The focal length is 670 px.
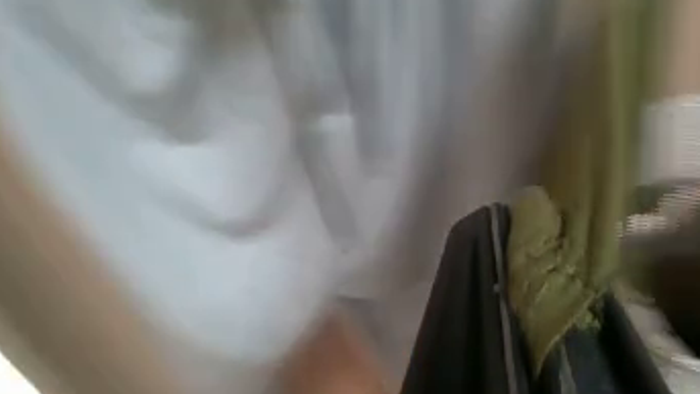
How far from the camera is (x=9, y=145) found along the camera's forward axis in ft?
1.83

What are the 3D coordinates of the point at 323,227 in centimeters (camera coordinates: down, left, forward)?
(2.4, 2.0, 53.7)

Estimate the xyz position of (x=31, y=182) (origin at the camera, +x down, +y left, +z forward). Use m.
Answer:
(-0.009, 0.246, 0.572)

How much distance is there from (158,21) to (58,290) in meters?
0.32

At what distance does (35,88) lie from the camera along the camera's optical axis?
1.808 ft

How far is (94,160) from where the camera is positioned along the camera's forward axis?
1.916 feet

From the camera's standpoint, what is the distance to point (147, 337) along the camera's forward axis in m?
0.63

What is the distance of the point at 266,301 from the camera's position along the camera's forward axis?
2.005ft

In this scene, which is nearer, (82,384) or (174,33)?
(174,33)

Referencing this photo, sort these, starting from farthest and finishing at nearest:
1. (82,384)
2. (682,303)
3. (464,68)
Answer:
(682,303) > (82,384) > (464,68)

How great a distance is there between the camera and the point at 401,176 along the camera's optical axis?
0.50 meters

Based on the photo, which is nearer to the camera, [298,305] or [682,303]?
[298,305]

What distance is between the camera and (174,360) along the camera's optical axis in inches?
25.04

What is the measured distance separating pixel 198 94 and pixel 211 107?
0.01 metres

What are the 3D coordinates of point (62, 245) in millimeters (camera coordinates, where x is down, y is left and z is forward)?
(42, 234, 593)

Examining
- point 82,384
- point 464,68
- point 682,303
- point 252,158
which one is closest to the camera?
point 464,68

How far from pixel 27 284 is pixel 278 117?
1.074 feet

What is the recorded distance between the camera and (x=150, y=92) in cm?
53.3

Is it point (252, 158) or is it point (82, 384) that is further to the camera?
point (82, 384)

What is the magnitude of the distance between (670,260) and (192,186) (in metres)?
0.87

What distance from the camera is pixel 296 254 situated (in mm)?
575

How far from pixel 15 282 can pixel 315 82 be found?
37.2cm

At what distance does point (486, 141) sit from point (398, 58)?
0.314 feet
